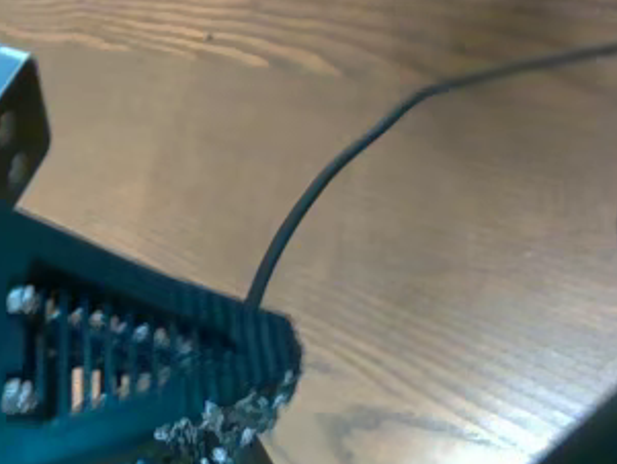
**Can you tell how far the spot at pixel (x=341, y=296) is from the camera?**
Approximately 424mm.

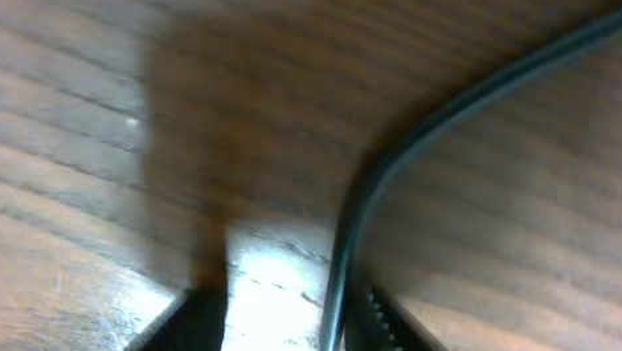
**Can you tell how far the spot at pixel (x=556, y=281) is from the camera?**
Approximately 98mm.

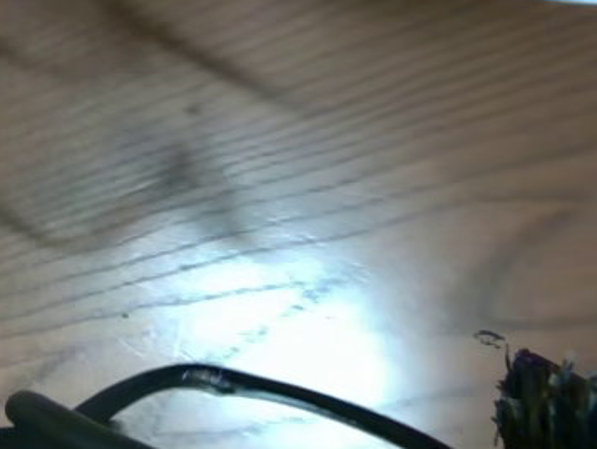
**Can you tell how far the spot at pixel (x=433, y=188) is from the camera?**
Approximately 198mm.

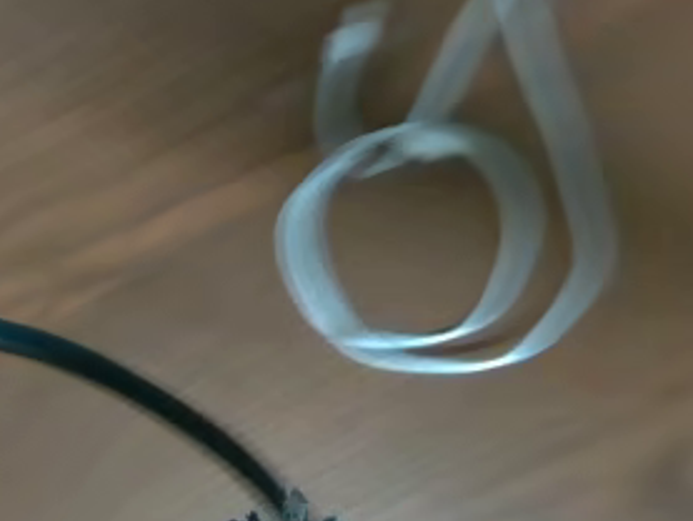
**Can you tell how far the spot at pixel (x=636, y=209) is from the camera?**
Approximately 384mm.

